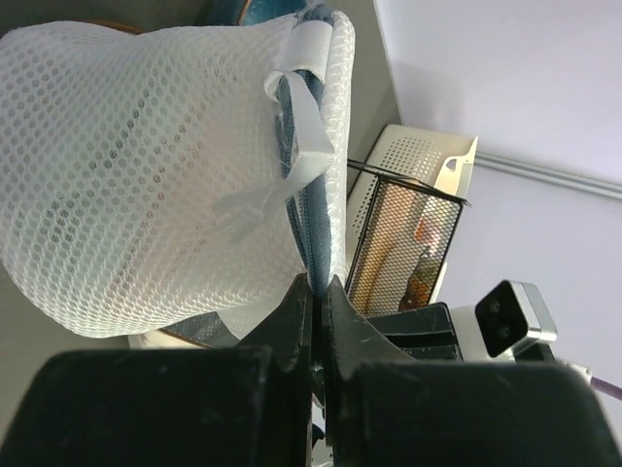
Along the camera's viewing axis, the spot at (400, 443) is 0.029 m out.
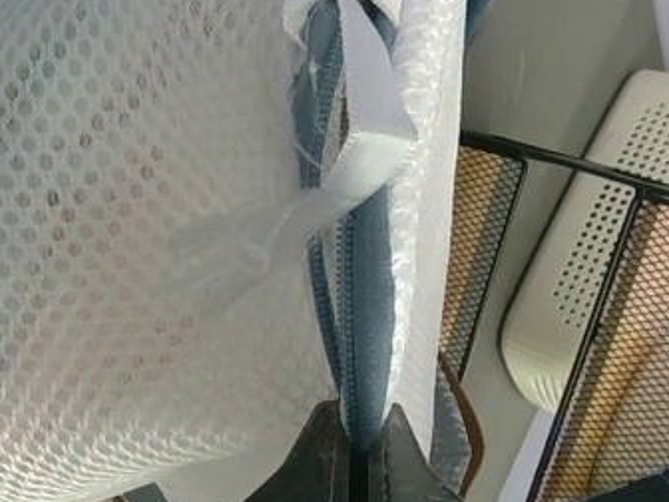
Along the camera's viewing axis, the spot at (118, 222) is 0.152 m out.
